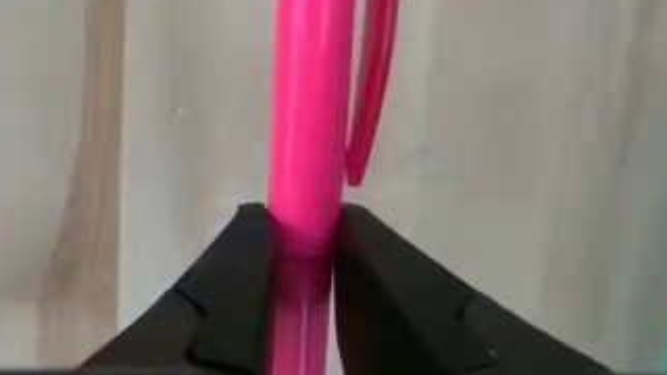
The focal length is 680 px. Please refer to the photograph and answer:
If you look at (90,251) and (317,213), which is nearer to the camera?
(317,213)

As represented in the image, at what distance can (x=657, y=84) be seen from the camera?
0.22 metres

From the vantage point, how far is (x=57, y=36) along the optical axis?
170 millimetres

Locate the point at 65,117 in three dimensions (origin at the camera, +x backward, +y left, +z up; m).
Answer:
(-0.176, 0.073, 0.019)

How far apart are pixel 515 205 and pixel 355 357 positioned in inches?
5.31

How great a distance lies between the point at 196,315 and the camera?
7.0cm

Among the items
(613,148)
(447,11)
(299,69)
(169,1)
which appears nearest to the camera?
(299,69)

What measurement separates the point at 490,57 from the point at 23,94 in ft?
0.44

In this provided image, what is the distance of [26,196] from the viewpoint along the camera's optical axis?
180 millimetres

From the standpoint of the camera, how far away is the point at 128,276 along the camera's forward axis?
19.3 cm

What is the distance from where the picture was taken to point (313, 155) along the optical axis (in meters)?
0.10

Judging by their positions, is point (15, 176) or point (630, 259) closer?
point (15, 176)

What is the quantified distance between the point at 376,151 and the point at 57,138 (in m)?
0.09

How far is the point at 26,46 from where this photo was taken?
16.9 cm

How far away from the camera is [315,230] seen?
0.329 ft

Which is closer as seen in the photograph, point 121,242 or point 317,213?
point 317,213

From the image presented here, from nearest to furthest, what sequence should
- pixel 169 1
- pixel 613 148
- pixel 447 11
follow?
pixel 169 1
pixel 447 11
pixel 613 148

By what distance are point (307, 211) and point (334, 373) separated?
12.7 centimetres

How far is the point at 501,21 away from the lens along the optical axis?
20.0cm

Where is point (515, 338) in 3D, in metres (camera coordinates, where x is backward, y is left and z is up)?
(-0.070, -0.017, -0.014)

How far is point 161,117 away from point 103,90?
0.058ft

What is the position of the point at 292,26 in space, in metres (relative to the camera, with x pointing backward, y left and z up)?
(-0.096, 0.006, 0.023)

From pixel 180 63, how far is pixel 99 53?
0.072ft
